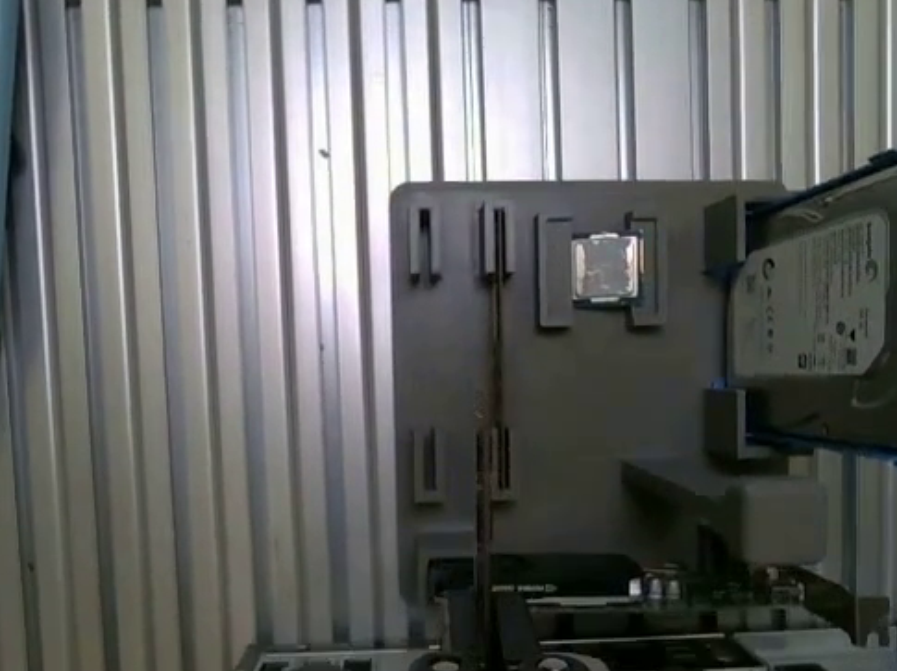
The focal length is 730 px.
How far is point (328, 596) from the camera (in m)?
0.38
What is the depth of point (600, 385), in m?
0.38
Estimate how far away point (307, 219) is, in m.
0.37
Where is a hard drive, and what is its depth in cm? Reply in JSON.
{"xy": [862, 309], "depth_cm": 26.9}
